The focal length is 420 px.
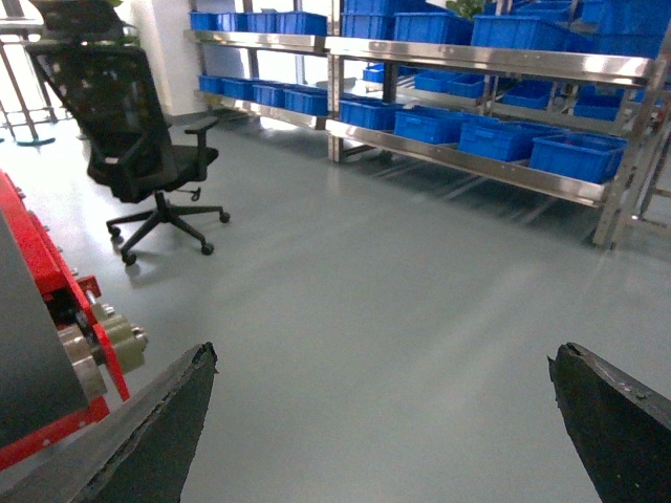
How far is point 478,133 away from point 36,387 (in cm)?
235.5

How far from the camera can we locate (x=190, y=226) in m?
2.111

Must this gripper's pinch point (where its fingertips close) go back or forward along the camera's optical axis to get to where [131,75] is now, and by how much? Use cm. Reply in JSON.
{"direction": "forward", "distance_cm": 151.3}

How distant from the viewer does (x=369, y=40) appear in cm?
255.0

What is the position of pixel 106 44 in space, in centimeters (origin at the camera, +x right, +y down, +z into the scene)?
(-87.0, -79.7, 154.8)

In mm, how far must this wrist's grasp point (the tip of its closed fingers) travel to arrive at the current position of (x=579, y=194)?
2266

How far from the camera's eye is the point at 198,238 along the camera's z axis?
2086mm

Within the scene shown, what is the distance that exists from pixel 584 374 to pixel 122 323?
50.3 centimetres

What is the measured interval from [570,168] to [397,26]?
4.118 feet

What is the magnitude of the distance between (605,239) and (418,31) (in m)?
1.500

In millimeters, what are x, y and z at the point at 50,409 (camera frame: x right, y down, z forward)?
(-291, 149, 419)

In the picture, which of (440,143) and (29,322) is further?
(440,143)

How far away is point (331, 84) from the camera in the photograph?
3003 mm

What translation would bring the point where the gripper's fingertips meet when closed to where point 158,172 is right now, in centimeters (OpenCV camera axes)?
(-83.3, -41.8, 178.7)

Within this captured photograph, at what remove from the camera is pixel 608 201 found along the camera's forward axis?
206.5 centimetres

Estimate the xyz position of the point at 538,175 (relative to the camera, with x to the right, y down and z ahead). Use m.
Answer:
(0.996, -0.432, 2.140)

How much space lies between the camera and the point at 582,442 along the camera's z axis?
0.089 metres

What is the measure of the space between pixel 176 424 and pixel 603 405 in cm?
8.3

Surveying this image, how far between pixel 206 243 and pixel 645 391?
2.135 meters

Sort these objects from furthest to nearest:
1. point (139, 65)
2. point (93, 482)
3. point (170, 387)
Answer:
1. point (139, 65)
2. point (170, 387)
3. point (93, 482)

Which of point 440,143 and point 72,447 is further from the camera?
point 440,143

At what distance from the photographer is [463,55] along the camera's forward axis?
2172 millimetres

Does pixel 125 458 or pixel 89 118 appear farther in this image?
pixel 89 118

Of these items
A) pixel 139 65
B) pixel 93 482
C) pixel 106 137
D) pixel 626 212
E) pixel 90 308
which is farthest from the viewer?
pixel 626 212

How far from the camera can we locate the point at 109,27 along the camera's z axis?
1.530 m

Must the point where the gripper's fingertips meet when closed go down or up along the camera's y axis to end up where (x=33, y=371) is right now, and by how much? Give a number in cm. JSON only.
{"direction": "down", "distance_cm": 8.7}

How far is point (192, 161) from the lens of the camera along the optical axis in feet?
6.583
